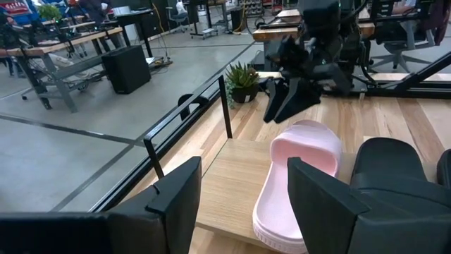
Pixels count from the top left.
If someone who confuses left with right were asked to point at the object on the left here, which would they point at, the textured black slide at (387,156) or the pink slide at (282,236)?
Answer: the textured black slide
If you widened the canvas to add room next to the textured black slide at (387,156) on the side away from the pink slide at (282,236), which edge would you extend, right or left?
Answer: right
